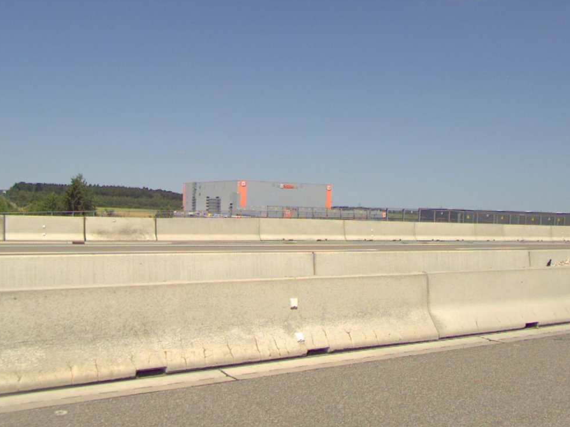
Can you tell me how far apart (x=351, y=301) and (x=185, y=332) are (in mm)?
2250

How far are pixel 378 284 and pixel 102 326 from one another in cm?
355

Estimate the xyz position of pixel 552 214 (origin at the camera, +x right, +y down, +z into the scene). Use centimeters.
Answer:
(2215, 14, 5130)

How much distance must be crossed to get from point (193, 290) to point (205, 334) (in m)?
0.43

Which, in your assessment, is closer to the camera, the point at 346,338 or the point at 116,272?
the point at 346,338

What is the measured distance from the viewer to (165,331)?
540cm

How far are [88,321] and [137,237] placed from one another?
73.2 feet

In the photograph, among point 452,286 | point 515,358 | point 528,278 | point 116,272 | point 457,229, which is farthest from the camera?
point 457,229

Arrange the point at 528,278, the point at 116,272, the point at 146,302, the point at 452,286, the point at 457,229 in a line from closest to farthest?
the point at 146,302 → the point at 116,272 → the point at 452,286 → the point at 528,278 → the point at 457,229

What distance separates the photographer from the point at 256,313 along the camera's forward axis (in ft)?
19.8

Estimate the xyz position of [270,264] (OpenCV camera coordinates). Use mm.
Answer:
(-243, 773, 9086)

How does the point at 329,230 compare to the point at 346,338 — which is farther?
the point at 329,230

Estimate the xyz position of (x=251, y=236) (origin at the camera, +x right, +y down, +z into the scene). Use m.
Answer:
(-1.84, 1.17, 30.51)

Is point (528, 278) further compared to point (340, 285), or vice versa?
point (528, 278)

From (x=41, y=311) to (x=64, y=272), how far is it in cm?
248

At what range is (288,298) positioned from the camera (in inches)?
250

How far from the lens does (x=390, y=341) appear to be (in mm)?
7066

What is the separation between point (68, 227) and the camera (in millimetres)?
25003

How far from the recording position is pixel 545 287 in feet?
30.9

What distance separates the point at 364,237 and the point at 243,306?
29671mm

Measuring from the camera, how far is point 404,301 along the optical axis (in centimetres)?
747

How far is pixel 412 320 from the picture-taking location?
741 cm

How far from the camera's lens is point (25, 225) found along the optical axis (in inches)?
943
